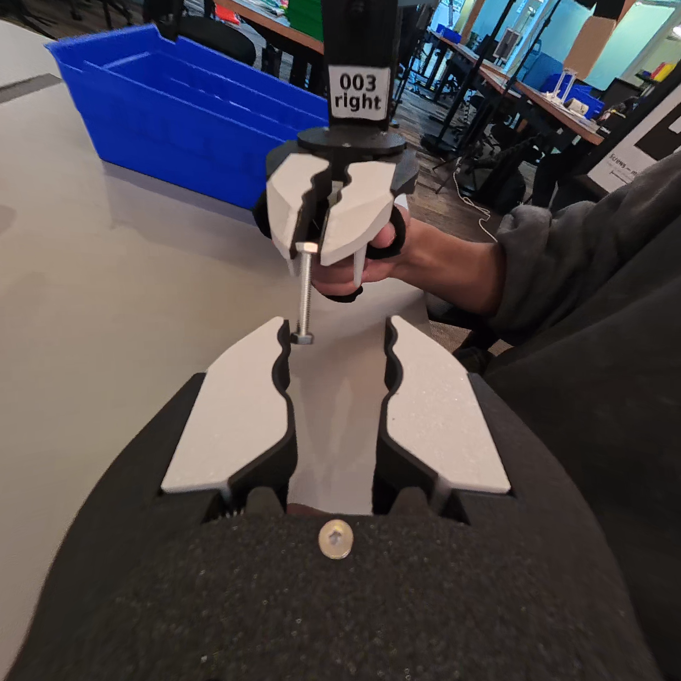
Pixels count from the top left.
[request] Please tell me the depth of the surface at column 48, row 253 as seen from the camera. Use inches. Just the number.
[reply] 10.2
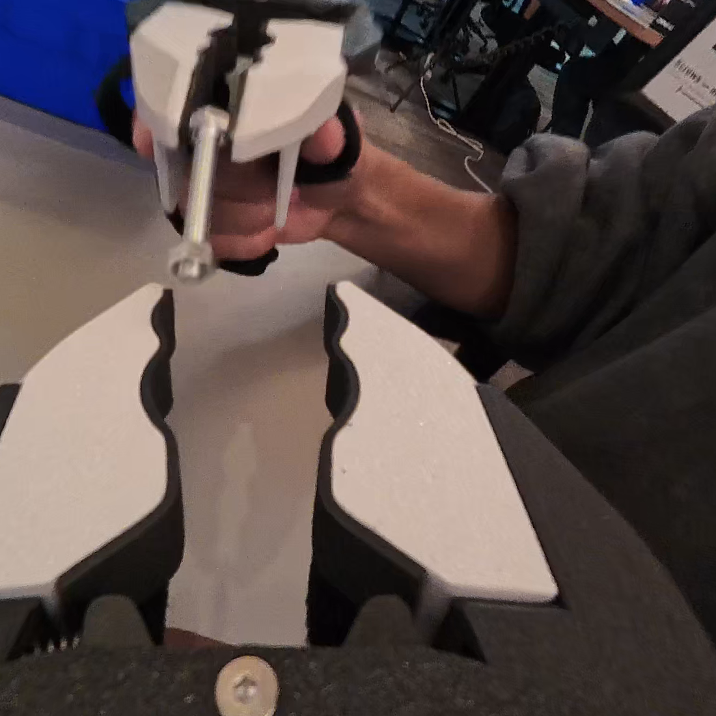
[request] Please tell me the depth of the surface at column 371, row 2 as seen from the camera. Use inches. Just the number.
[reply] 154.5
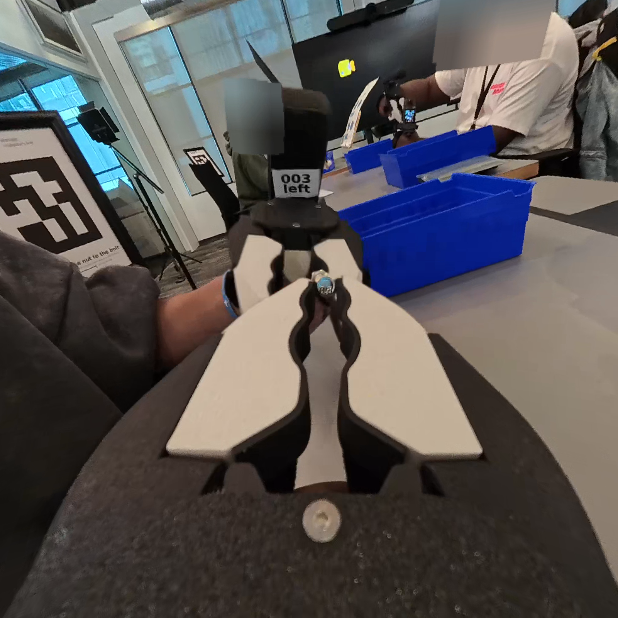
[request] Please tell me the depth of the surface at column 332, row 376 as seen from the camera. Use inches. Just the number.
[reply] 13.6
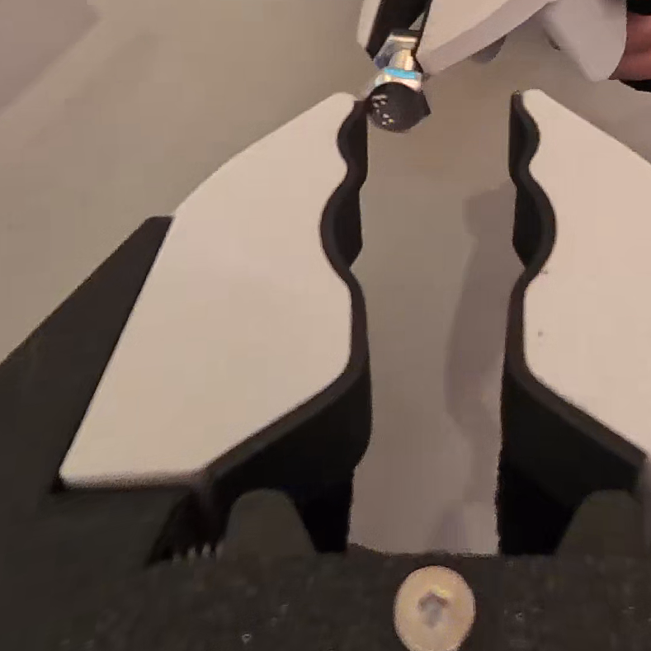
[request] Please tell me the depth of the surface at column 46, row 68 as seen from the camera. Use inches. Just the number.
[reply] 13.2
